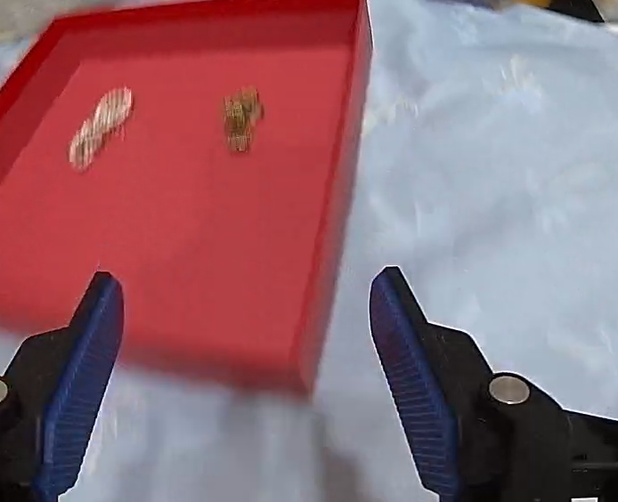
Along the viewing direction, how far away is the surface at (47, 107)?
0.371 meters
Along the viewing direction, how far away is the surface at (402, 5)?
0.368 meters
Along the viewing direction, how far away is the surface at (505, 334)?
0.246 meters
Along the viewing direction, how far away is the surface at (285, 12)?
0.339 meters
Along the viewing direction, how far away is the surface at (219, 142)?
0.327 meters
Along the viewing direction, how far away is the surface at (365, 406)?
0.233 meters
